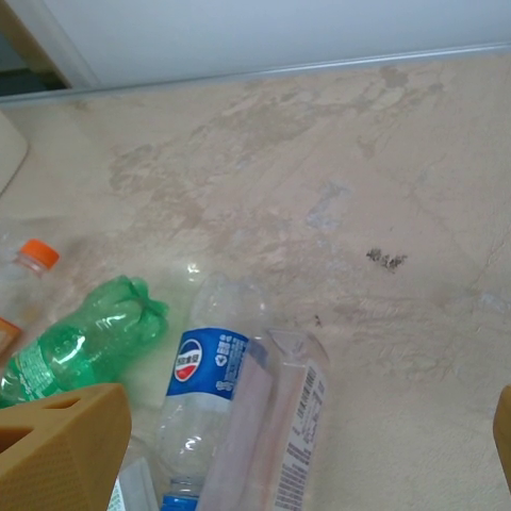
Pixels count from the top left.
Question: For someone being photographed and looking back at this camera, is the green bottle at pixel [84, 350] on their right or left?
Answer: Right.

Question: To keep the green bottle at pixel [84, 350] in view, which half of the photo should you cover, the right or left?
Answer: Right.

